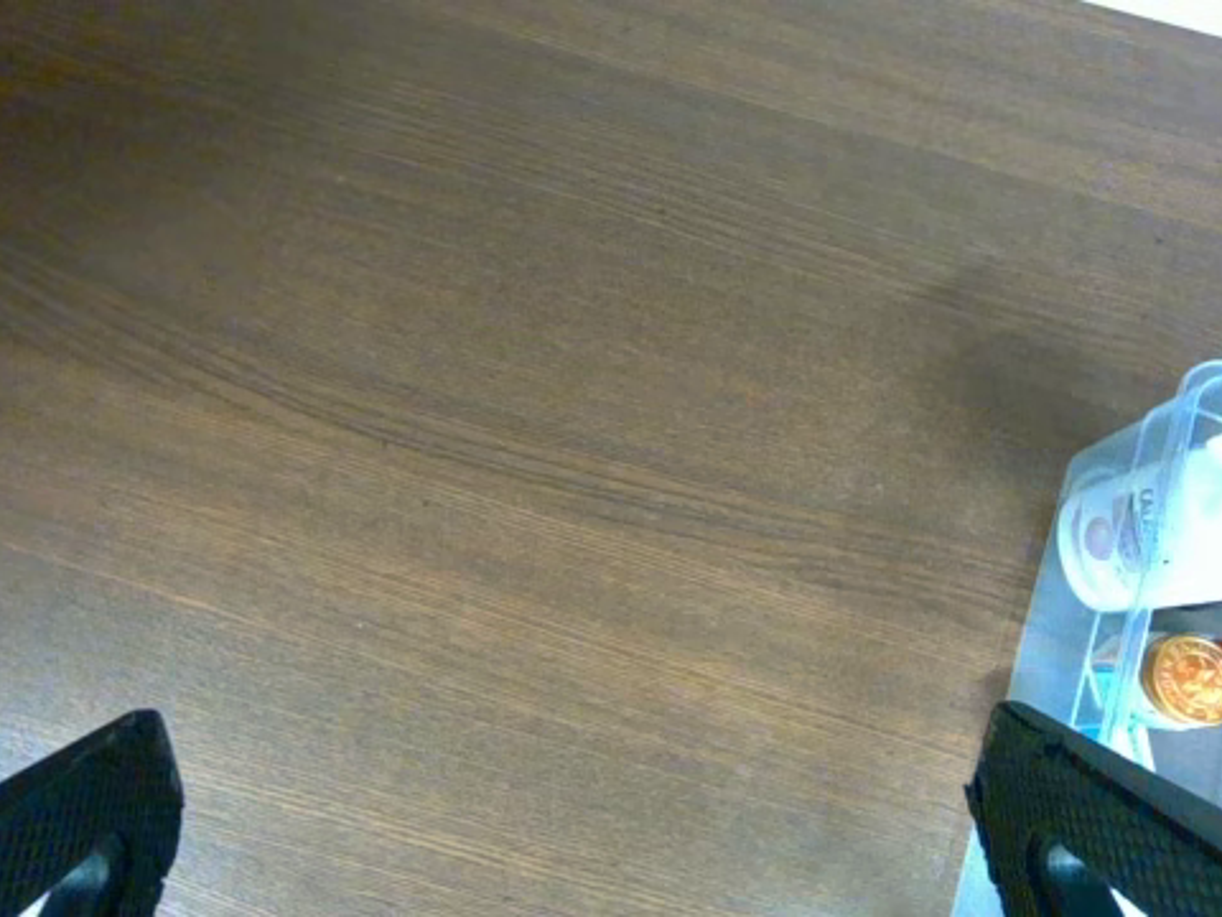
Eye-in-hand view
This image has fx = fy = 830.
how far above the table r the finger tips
The drop is 320 millimetres.
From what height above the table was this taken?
The camera is at 421 millimetres.
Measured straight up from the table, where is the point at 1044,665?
Its height is 16 millimetres.
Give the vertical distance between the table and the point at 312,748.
Its height is 0 millimetres.
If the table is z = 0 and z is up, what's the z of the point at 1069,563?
Its height is 15 millimetres.
